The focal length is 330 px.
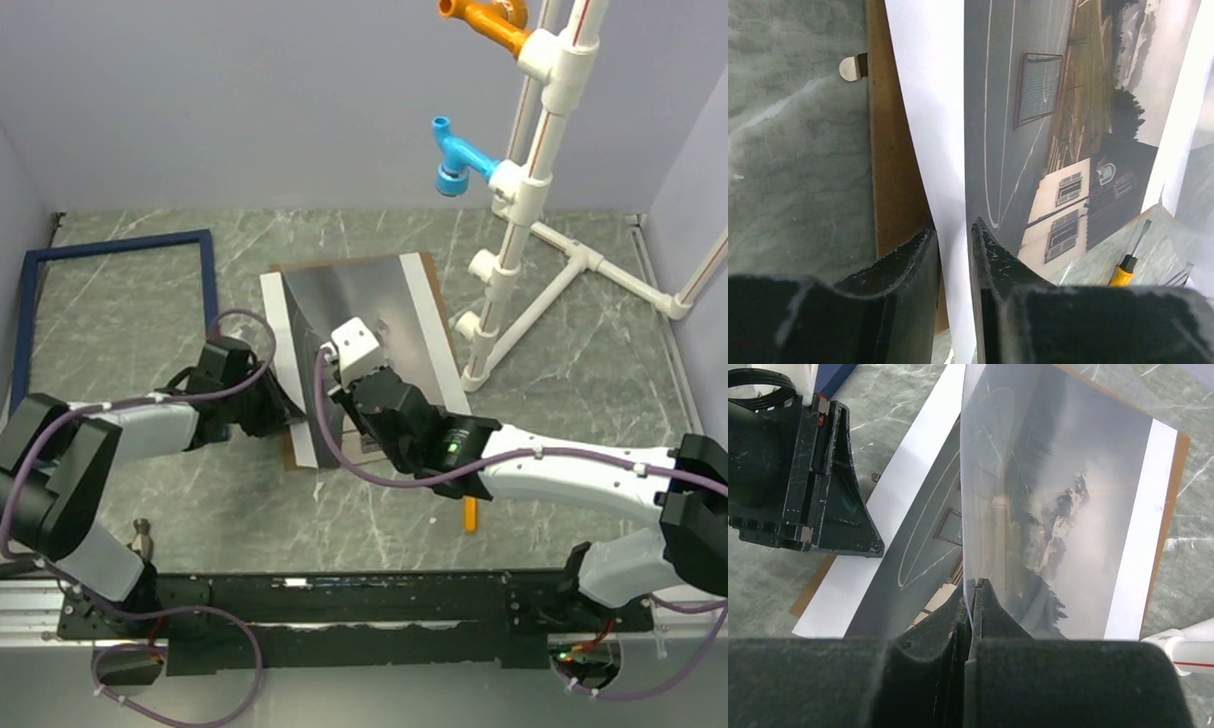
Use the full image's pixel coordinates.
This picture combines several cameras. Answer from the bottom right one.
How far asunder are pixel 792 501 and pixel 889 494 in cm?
13.1

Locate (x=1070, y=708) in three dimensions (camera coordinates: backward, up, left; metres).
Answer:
(-0.029, -0.015, -0.009)

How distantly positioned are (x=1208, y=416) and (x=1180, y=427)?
6.0cm

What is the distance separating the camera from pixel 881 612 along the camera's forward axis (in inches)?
11.41

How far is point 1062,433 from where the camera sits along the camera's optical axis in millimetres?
382

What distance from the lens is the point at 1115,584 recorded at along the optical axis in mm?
338

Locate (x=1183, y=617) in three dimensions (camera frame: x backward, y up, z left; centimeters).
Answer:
(-34.3, -7.8, -23.2)

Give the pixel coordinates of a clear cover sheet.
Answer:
[1026,478]

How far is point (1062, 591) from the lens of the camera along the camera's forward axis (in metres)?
0.325

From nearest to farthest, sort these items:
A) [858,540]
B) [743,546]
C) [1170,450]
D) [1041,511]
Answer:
[858,540] < [743,546] < [1041,511] < [1170,450]

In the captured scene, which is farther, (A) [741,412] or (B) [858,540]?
(B) [858,540]

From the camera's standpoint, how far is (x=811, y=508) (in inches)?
8.16

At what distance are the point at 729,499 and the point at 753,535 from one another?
33 millimetres

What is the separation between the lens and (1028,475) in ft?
1.163

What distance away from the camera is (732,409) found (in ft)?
0.582

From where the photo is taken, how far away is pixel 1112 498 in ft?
1.208

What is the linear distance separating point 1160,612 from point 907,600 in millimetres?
264

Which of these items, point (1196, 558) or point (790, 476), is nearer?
point (790, 476)
